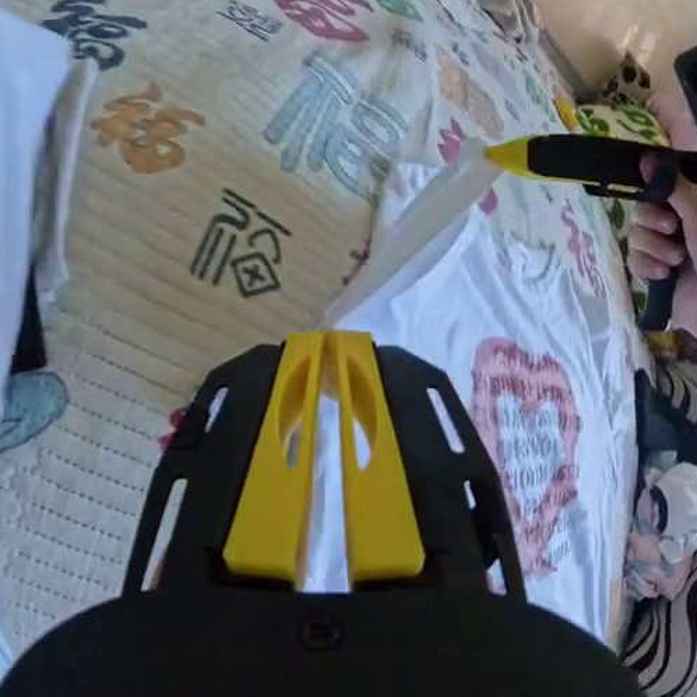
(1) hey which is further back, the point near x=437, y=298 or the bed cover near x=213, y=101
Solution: Farther: the point near x=437, y=298
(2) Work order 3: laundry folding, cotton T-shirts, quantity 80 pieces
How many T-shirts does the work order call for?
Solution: 80 pieces
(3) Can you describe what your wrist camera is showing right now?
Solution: A white T-shirt with a pink heart print lies on a cream bed cover patterned with colourful characters, while a second black-and-yellow gripper at the upper right lifts part of the white fabric.
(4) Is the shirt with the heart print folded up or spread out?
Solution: Mostly spread out
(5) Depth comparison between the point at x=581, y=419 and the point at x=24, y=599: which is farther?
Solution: I'd go with the point at x=581, y=419.
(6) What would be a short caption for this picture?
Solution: Handling a white T-shirt on a bed
